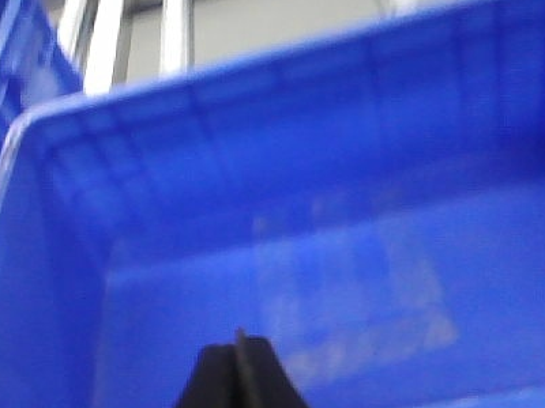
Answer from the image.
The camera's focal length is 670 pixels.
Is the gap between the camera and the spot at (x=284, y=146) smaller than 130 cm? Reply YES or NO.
YES.

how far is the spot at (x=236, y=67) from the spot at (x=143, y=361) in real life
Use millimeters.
243 mm.

